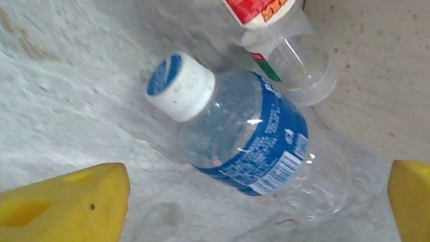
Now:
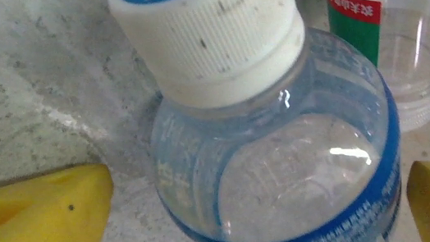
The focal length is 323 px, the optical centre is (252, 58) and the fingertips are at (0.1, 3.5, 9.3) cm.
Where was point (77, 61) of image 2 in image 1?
[140, 117]
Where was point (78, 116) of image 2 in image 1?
[148, 140]
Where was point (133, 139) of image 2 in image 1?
[175, 145]
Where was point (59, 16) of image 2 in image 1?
[128, 102]
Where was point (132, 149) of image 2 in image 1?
[176, 149]
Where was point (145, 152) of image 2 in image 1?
[183, 149]
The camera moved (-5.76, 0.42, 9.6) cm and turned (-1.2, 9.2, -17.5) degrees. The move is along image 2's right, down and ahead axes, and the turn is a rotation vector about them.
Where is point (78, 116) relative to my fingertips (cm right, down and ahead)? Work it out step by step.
Match in image 1: (148, 140)
Lens distortion: small
With the camera's turn undone = (148, 140) rotated by (1.2, -9.2, 17.5) degrees = (68, 93)
Parallax in y = 93 - 116 = -23 px
Pixels from centre = 93 - 58 = 35 px
Depth = (focal length * move down - pixels from centre * move ahead) / parallax = (323 * 0.42 - 35 * 9.6) / (-23) = (135.66 - 336) / (-23) = -200.34 / (-23) = 8.7 cm
Right of the camera = (x - centre x) * depth / focal length = (78 - 252) * 8.7 / 323 = -4.7 cm
Down from the camera = (y - centre y) * depth / focal length = (116 - 58) * 8.7 / 323 = 1.6 cm
From the fingertips = (right, down, depth) - fingertips = (-4.7, 1.6, 8.7) - (0.1, 3.5, 9.3) = (-4.8, -1.9, -0.6) cm
If I closed now, would that point be between the fingertips? no
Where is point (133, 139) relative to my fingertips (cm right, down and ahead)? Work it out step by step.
Match in image 1: (175, 145)
Lens distortion: small
With the camera's turn undone = (175, 145) rotated by (1.2, -9.2, 17.5) degrees = (95, 106)
Parallax in x = 95 - 133 = -38 px
Pixels from centre = 95 - 252 = -157 px
Depth = (focal length * move right - pixels from centre * move ahead) / parallax = (323 * (-5.76) - (-157) * 9.6) / (-38) = (-1860.48 - (-1507.2)) / (-38) = -353.28 / (-38) = 9.3 cm
Right of the camera = (x - centre x) * depth / focal length = (133 - 252) * 9.3 / 323 = -3.4 cm
Down from the camera = (y - centre y) * depth / focal length = (139 - 58) * 9.3 / 323 = 2.3 cm
From the fingertips = (right, down, depth) - fingertips = (-3.4, 2.3, 9.3) - (0.1, 3.5, 9.3) = (-3.5, -1.2, 0.0) cm
If I closed now, would that point be between the fingertips? maybe
